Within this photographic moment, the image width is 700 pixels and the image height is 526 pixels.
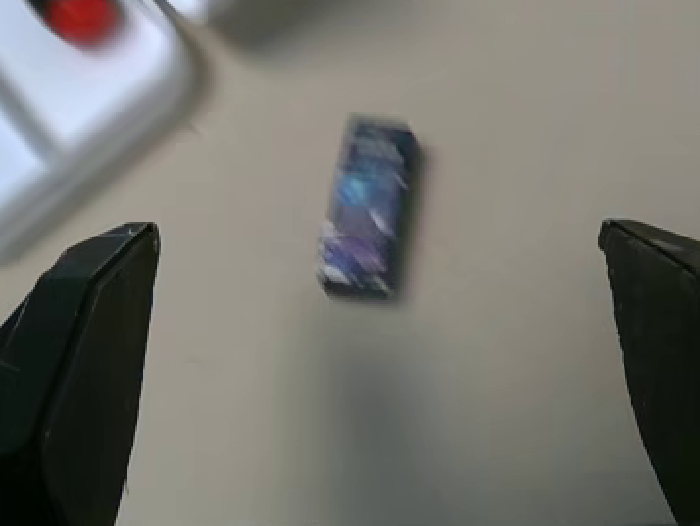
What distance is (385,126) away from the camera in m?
0.193

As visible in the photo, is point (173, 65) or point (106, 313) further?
point (173, 65)

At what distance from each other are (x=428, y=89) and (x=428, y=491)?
0.101 meters

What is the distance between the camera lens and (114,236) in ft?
0.381

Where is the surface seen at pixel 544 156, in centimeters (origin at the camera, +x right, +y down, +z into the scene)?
(4.9, -2.7, 19.8)

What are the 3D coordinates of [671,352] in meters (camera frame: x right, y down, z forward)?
(0.041, 0.011, 0.102)

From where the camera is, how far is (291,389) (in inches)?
7.47

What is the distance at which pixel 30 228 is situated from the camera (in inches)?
8.05

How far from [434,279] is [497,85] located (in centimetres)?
5.5

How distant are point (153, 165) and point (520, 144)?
9.7cm

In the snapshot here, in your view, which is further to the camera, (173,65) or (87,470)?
(173,65)

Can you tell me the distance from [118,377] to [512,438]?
0.108m

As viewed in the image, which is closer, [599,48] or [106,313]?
[106,313]

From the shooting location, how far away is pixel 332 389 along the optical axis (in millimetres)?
189

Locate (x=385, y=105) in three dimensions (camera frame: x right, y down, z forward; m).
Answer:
(0.009, -0.042, 0.204)

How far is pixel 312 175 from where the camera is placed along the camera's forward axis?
201 mm

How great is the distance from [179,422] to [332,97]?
9.2cm

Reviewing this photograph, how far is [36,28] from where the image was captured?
0.215 metres

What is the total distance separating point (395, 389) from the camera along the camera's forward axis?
18.8 centimetres

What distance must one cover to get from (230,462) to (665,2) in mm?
163

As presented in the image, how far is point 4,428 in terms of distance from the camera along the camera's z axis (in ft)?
0.255
